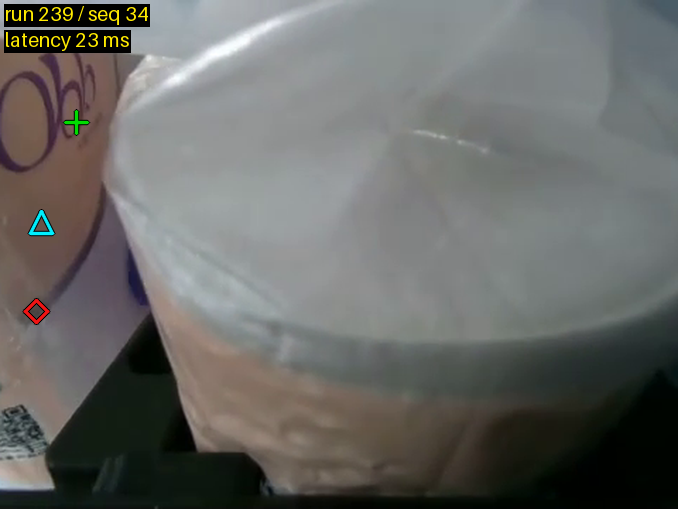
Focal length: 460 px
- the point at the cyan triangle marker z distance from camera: 124 mm.
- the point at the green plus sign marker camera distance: 126 mm.
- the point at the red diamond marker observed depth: 132 mm.
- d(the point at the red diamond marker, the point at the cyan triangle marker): 28 mm.
